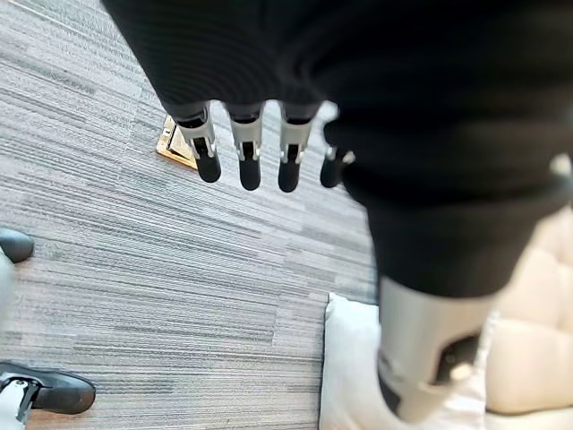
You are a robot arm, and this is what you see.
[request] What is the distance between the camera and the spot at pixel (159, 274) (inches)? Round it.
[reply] 23
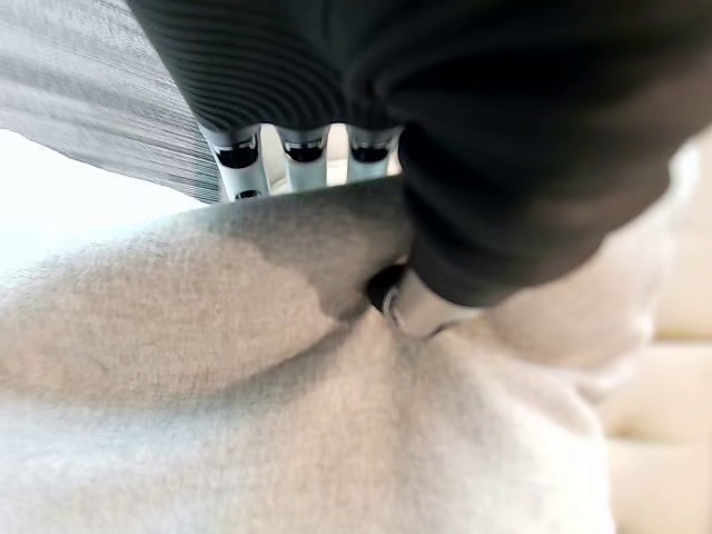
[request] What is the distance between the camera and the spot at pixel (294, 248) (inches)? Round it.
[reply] 4
